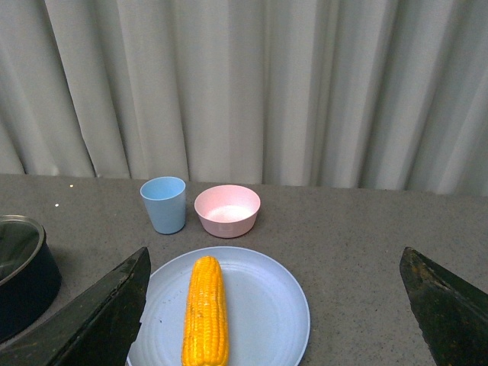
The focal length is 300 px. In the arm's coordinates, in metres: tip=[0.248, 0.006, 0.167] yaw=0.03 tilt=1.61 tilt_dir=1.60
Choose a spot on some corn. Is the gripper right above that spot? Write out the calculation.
Corn: at (206, 335)
Spot straight below the gripper: below the picture
Gap right in the picture ≈ -0.055 m
Gap up in the picture ≈ 0.132 m
Picture right, in the arm's axes = (cos(yaw), sin(yaw)) = (cos(0.03), sin(0.03)) = (1.000, 0.030)
Picture up, in the arm's axes = (-sin(yaw), cos(yaw)) = (-0.030, 1.000)
Move = gap right * picture right + gap up * picture up = -0.055 * (1.000, 0.030) + 0.132 * (-0.030, 1.000) = (-0.059, 0.130) m
Goal = tip + move = (0.248, 0.006) + (-0.059, 0.130) = (0.189, 0.136) m
Length of the move = sqrt((-0.059)^2 + 0.130^2) = 0.143 m
Lined up (within 0.02 m)? 0.143 >= 0.02, so no
